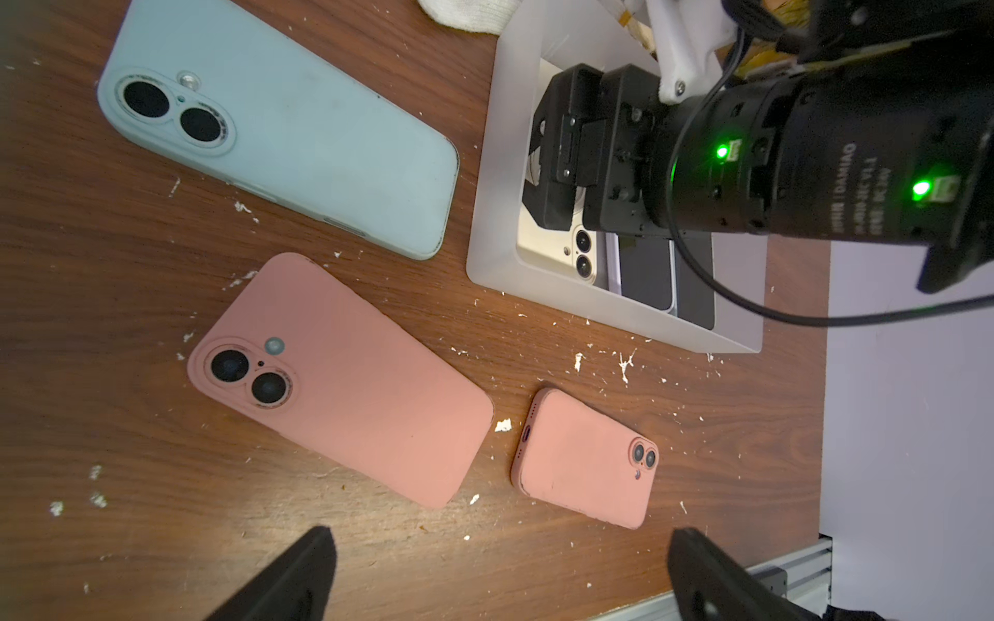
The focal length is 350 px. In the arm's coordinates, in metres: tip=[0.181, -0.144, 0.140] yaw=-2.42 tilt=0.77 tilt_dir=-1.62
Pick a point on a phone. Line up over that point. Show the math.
Phone: pixel (212, 91)
Going straight down, the gripper lands at: (377, 435)
Offset right in the picture ≈ -0.077 m
Offset up in the picture ≈ 0.155 m
Picture right, in the arm's axes = (cos(yaw), sin(yaw)) = (cos(-2.42), sin(-2.42)) = (-0.751, -0.661)
Picture up, in the arm's axes = (-sin(yaw), cos(yaw)) = (0.661, -0.751)
Move = offset right * picture right + offset up * picture up = -0.077 * (-0.751, -0.661) + 0.155 * (0.661, -0.751) = (0.160, -0.066) m
Goal = tip + move = (0.181, -0.144) + (0.160, -0.066) = (0.341, -0.210) m
Length of the move = sqrt(0.160^2 + (-0.066)^2) = 0.173 m
Already lined up (within 0.02 m)? 0.173 >= 0.02, so no
